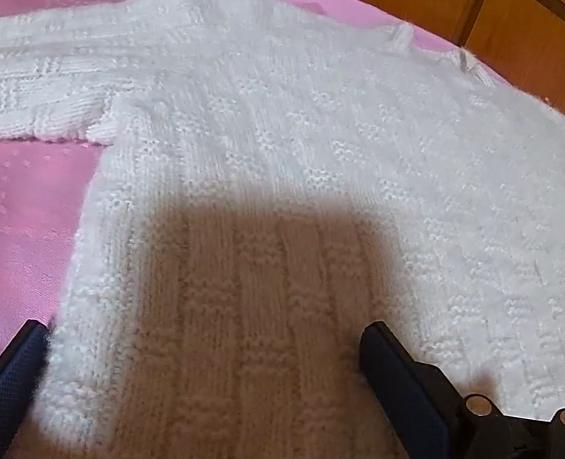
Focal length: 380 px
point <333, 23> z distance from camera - 26.8cm
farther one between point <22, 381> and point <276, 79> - point <276, 79>
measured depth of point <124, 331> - 9.6cm
